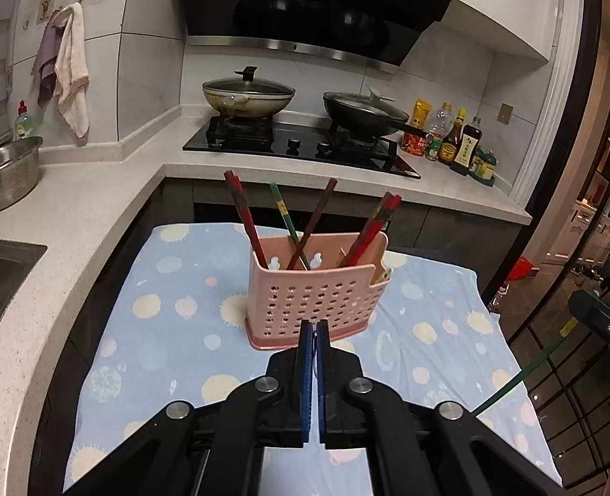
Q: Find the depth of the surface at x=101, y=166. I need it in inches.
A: 24.0 inches
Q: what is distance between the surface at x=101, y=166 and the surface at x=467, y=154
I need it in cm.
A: 132.4 centimetres
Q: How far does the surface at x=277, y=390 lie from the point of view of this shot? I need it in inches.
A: 3.0 inches
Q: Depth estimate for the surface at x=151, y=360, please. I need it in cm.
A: 31.9 centimetres
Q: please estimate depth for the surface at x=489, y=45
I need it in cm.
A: 94.0 centimetres
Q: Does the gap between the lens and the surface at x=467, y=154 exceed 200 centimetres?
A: Nope
